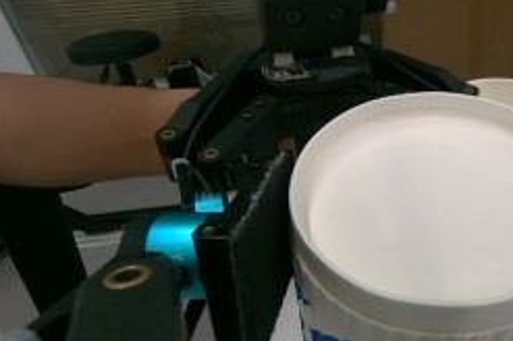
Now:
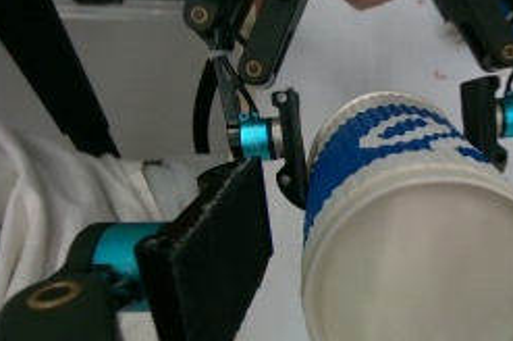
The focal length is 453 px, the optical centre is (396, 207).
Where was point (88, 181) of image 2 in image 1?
out of view
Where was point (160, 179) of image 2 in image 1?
out of view
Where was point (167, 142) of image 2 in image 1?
out of view
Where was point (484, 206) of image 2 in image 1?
moved
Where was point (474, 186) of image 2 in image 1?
moved
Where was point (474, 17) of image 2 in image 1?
moved
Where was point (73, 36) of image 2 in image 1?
[80, 263]
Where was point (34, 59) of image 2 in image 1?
[40, 269]
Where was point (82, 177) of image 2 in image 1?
out of view
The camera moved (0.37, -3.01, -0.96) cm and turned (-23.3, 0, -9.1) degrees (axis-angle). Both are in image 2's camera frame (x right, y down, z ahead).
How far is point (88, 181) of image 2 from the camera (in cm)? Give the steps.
In image 1: out of view, so can't triangulate
Depth ≈ 33.7 cm
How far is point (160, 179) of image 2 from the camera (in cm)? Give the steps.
In image 1: out of view, so can't triangulate
Depth ≈ 39.1 cm
